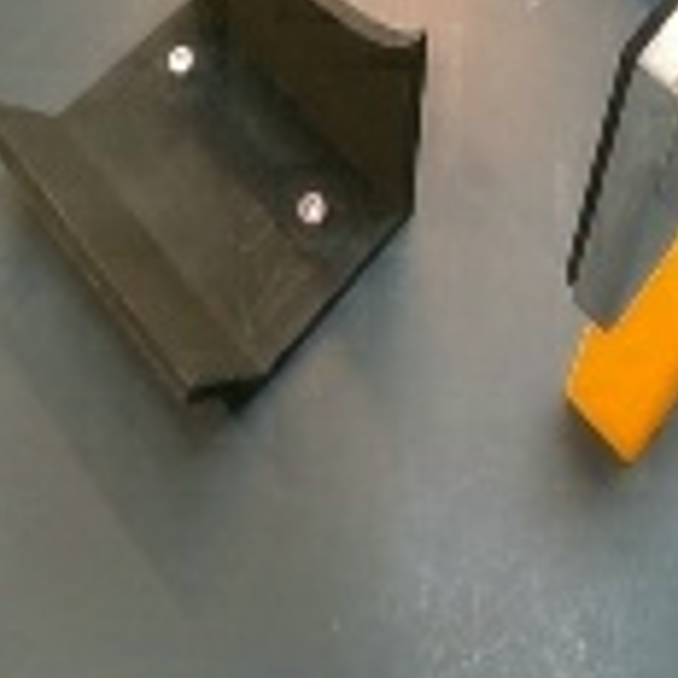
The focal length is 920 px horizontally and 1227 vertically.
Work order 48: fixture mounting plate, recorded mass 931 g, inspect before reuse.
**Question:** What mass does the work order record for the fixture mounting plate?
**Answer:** The recorded mass is 931 g.

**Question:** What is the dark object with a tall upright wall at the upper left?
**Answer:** It is a black bracket-like fixture or holder.

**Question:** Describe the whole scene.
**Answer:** A dark, angled holder with shiny fasteners sits on a grey surface at the upper left. At the right edge, part of an orange and grey object is in view. The lower part of the surface is mostly empty, with some pale specks or glare.

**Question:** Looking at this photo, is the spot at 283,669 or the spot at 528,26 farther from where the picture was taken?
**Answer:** the spot at 528,26

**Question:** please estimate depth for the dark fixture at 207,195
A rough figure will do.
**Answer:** approx. 34 cm

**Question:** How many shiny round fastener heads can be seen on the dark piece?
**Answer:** Two

